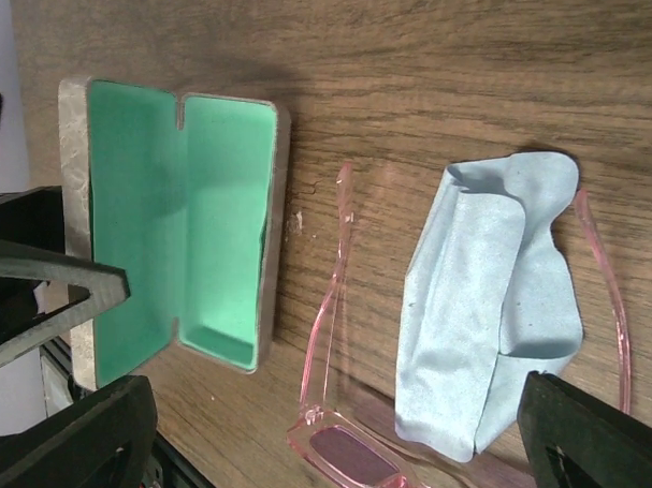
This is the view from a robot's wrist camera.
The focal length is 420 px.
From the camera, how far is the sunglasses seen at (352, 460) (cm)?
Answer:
21.3 cm
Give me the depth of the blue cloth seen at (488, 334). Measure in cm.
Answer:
17.9 cm
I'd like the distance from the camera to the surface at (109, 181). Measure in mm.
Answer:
206 mm
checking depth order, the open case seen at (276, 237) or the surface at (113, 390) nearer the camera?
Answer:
the surface at (113, 390)
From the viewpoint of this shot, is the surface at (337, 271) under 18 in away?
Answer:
yes
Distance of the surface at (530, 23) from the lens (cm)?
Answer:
15.5 cm
